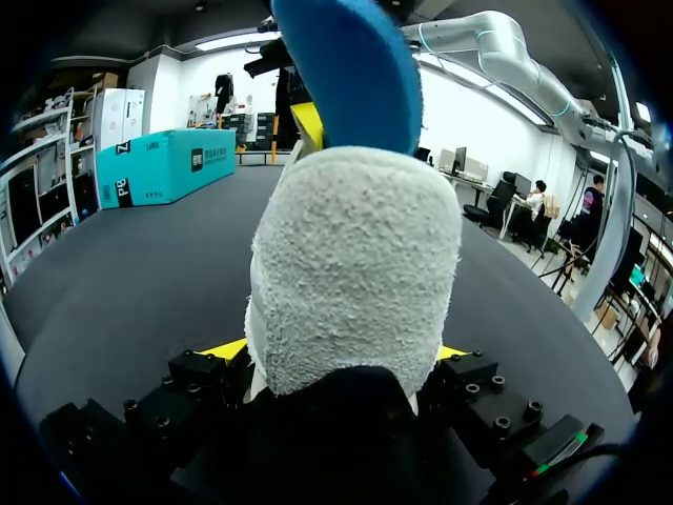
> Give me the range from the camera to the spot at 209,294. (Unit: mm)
165 mm
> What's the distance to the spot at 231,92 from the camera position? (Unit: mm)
1862 mm
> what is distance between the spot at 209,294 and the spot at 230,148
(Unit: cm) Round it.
64 cm
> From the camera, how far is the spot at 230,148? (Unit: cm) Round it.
61 cm
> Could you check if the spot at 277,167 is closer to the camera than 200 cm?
Yep
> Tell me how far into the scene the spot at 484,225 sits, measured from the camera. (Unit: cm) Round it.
265 cm
